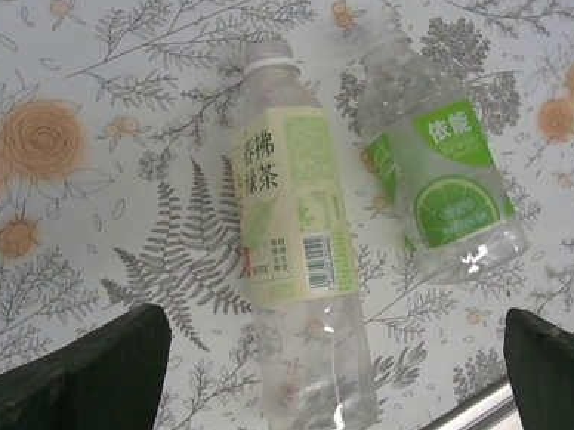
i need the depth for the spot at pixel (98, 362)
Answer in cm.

11.0 centimetres

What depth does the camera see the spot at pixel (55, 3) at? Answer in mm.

347 millimetres

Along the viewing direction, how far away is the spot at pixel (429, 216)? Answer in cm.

31.7 centimetres

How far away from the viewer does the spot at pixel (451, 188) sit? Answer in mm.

314 millimetres

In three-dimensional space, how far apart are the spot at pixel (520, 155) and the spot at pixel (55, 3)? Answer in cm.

30.6 centimetres

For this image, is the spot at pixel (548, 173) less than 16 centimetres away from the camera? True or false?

false

